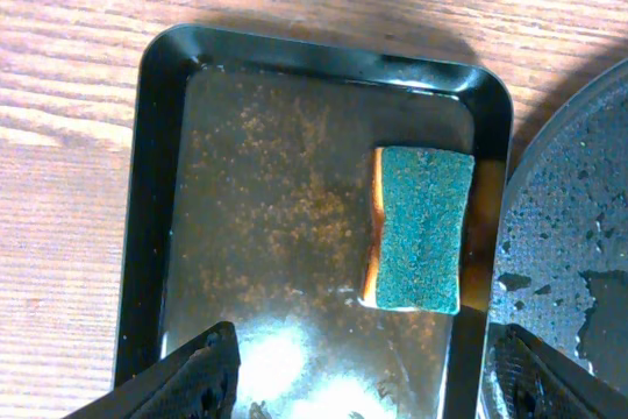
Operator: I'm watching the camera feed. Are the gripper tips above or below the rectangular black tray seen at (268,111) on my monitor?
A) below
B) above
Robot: A
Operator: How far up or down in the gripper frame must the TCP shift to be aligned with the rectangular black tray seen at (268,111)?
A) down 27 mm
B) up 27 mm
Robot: B
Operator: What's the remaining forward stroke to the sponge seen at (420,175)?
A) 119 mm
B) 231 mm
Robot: A
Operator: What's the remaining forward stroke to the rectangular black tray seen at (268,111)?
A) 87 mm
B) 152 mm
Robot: B
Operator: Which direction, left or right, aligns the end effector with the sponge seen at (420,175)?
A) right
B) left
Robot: A
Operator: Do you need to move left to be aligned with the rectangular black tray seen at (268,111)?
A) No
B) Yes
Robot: B
